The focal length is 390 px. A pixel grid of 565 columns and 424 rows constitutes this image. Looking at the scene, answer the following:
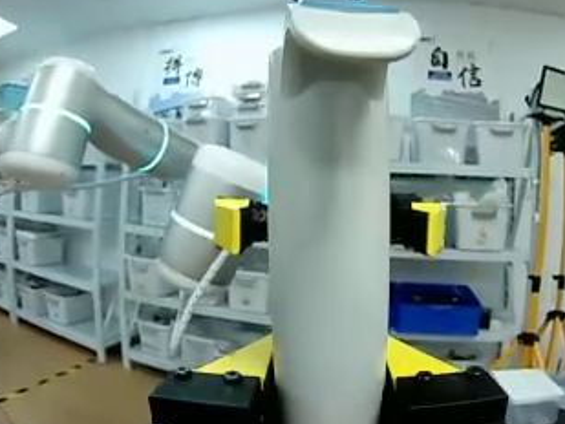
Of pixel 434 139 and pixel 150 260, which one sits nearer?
pixel 434 139

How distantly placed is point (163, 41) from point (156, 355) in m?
2.409

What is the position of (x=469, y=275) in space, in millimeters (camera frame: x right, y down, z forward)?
(1152, 405, 2187)

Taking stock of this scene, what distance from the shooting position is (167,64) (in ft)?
9.401

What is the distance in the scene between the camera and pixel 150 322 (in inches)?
91.60

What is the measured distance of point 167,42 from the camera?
2.882m

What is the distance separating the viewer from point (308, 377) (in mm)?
91

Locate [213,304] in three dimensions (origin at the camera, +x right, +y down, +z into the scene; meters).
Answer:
(-0.403, 0.523, 2.140)

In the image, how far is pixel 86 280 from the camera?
245.2 centimetres

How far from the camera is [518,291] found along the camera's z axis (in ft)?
6.562

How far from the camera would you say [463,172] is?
173.2 cm

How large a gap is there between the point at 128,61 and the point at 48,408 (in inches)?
106.73

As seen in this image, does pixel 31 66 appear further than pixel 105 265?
Yes

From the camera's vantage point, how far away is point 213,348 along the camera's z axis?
2066mm

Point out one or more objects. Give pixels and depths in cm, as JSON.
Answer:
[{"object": "pipette", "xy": [328, 304], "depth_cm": 8.9}]

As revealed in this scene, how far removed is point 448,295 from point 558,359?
3.186 ft

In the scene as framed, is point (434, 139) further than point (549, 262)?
No

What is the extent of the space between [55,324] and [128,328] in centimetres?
78.0
